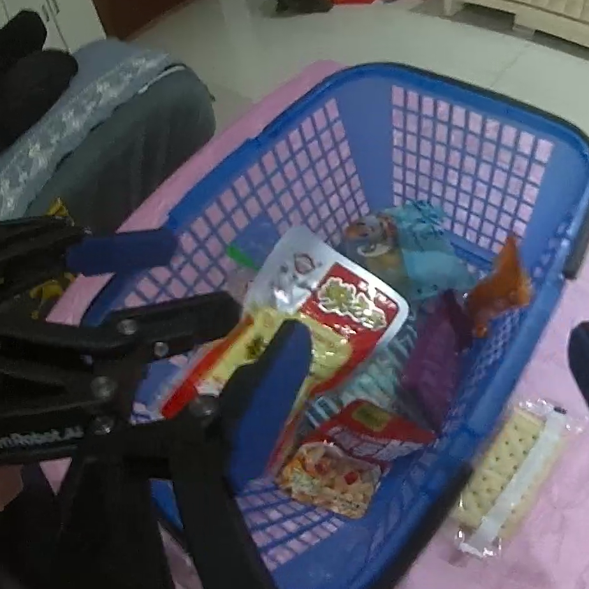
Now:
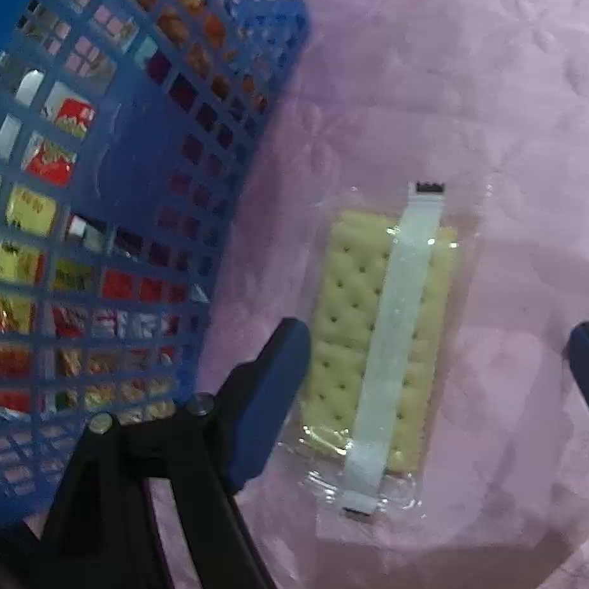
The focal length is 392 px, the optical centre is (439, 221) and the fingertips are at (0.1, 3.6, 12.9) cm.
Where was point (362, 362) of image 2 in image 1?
[504, 482]
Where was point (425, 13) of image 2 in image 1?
[587, 306]
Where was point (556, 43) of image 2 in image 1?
out of view
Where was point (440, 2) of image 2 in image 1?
out of view
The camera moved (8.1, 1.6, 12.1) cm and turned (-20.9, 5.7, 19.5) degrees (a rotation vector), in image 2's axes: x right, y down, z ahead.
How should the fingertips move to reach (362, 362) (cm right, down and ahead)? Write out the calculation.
In image 1: (504, 482)
Lens distortion: too large to triangulate
Depth by eye ≈ 10.7 cm
Right of the camera ≈ -2.2 cm
Down from the camera ≈ 4.1 cm
From the fingertips = (right, down, depth) - fingertips = (-2.2, 4.1, 10.7) - (0.1, 3.6, 12.9) = (-2.3, 0.5, -2.2) cm
Between the fingers? maybe
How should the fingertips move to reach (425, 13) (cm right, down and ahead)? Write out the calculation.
In image 1: (587, 306)
Lens distortion: too large to triangulate
Depth by eye ≈ 14.5 cm
Right of the camera ≈ -0.6 cm
Down from the camera ≈ -8.6 cm
From the fingertips = (right, down, depth) - fingertips = (-0.6, -8.6, 14.5) - (0.1, 3.6, 12.9) = (-0.7, -12.2, 1.6) cm
Between the fingers? no
